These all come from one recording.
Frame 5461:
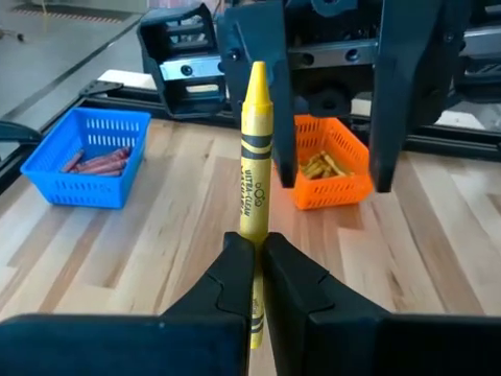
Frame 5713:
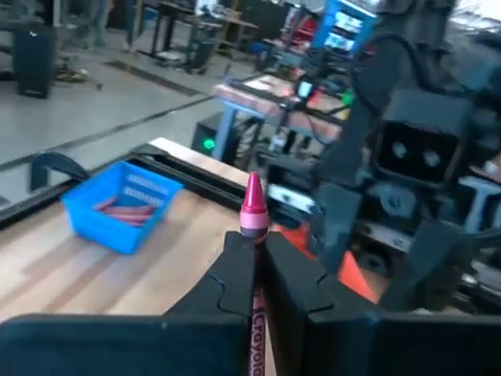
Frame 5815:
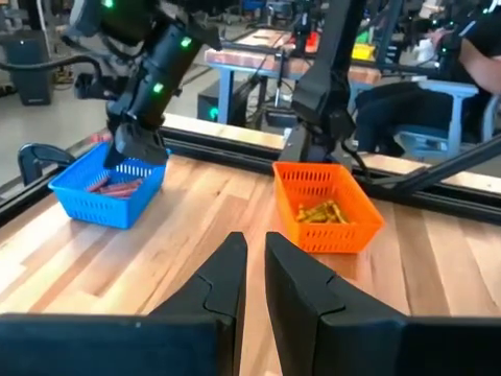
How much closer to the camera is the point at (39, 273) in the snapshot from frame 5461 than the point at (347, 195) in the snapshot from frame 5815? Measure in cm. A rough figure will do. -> 19 centimetres
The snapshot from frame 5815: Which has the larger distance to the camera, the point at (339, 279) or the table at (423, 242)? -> the table at (423, 242)
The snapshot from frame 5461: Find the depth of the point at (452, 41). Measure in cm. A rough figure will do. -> 13 centimetres
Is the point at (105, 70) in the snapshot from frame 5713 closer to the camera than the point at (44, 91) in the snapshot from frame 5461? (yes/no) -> no
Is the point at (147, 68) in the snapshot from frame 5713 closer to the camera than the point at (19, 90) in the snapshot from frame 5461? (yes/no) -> no
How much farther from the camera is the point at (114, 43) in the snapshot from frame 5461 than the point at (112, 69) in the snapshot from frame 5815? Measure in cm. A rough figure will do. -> 306 centimetres
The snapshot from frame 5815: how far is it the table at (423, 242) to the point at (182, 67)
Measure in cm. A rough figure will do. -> 39 centimetres
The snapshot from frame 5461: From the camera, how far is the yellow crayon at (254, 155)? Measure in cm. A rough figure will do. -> 9 centimetres
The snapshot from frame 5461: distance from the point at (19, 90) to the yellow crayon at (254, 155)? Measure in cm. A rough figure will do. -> 301 centimetres
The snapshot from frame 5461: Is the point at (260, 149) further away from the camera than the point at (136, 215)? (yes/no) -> no
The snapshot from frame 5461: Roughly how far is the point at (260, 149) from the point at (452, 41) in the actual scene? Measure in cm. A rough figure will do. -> 10 centimetres
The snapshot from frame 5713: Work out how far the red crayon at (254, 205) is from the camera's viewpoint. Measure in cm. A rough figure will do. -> 10 centimetres
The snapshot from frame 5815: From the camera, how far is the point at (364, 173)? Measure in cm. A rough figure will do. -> 59 centimetres
